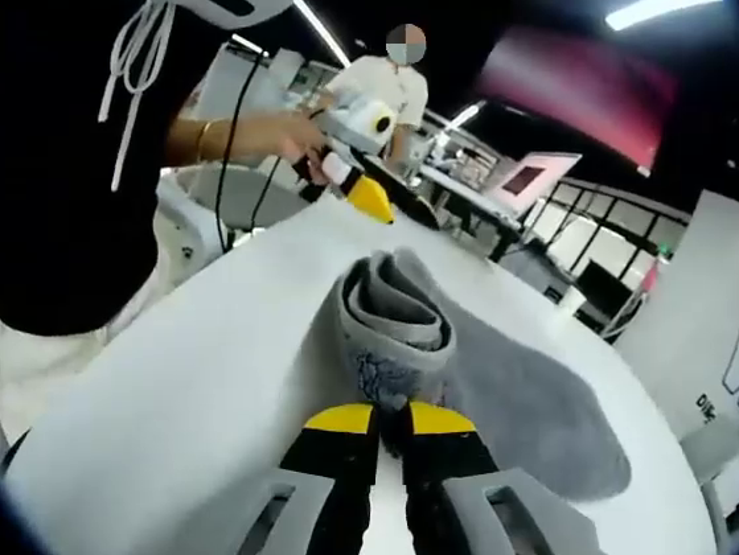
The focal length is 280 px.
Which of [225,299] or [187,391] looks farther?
[225,299]

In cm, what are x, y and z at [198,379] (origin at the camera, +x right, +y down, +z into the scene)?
(-8.6, 5.2, 11.3)

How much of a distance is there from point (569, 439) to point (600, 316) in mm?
2763

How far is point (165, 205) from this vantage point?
352 mm

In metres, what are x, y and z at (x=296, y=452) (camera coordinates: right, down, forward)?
(-0.022, 0.053, 0.070)

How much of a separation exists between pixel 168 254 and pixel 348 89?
0.319 metres

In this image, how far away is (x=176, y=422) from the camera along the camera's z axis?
8.8 centimetres

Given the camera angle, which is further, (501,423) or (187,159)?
(187,159)

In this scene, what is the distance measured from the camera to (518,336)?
1.200 ft

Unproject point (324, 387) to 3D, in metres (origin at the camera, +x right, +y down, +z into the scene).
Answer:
(-0.026, 0.064, 0.151)

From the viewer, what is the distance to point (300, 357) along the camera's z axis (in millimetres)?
162

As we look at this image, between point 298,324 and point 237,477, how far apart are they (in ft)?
0.378

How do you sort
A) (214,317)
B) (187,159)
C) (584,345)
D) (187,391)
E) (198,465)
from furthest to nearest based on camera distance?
(584,345)
(187,159)
(214,317)
(187,391)
(198,465)

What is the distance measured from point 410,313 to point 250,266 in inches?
5.49

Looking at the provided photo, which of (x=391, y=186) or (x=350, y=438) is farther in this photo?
(x=391, y=186)

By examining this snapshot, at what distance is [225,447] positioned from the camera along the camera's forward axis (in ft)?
0.304

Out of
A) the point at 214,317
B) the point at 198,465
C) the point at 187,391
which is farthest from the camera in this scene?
the point at 214,317

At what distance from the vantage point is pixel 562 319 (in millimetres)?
655

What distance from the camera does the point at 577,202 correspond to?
381.3 cm

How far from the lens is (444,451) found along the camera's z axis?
7.2cm

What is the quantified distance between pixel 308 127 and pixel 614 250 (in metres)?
4.427

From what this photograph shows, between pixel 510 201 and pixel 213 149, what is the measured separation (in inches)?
27.46

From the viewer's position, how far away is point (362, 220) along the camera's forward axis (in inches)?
18.51
